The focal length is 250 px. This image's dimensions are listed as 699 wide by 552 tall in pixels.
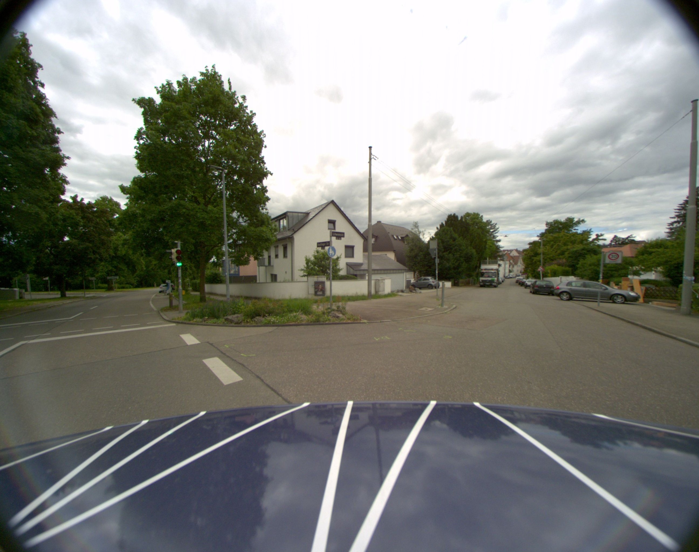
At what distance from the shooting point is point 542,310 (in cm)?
1185

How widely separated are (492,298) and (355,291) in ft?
32.2

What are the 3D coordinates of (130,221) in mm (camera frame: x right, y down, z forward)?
(-21059, -5430, 23425)

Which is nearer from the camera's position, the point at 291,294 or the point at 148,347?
the point at 148,347

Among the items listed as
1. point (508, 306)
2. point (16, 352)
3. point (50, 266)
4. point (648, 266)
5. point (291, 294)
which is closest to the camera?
point (16, 352)

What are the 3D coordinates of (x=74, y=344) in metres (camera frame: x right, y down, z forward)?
(-7.62, 1.81, 6.77)

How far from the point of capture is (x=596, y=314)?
11293 mm

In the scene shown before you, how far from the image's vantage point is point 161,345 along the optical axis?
631 centimetres

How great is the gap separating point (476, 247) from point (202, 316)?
127ft

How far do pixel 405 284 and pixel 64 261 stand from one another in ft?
133

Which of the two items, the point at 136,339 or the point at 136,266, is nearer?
the point at 136,339

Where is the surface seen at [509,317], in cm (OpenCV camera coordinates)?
(600, 147, 931)

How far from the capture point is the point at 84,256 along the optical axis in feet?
96.8

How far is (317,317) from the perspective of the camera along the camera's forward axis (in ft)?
28.2

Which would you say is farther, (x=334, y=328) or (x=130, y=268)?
(x=130, y=268)

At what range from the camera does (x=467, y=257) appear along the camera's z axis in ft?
112

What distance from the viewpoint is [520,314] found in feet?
33.5

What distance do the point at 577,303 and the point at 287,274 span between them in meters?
22.3

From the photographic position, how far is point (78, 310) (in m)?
17.1

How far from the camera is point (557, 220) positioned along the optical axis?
55868 millimetres

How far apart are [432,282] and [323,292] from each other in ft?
58.2

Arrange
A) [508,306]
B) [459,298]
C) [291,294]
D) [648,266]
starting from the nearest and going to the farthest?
[508,306]
[291,294]
[459,298]
[648,266]

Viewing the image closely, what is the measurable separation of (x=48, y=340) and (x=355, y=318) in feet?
31.0
